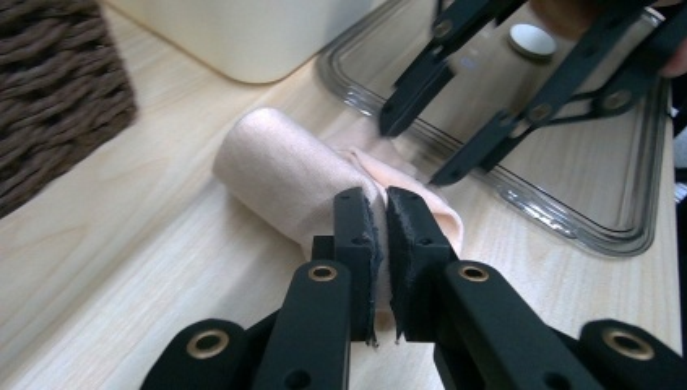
Judging by depth only, is the spot at pixel 327,299 nearer to the viewer than the cloth at 276,166?
=> Yep.
Find the distance between the spot at pixel 414,116 and the camera.
=> 0.164 meters.
hey which is further back, the spot at pixel 676,268 or the spot at pixel 577,78
=> The spot at pixel 676,268.
Which is the more faraway one, the spot at pixel 145,104 or the spot at pixel 510,148?
=> The spot at pixel 145,104.
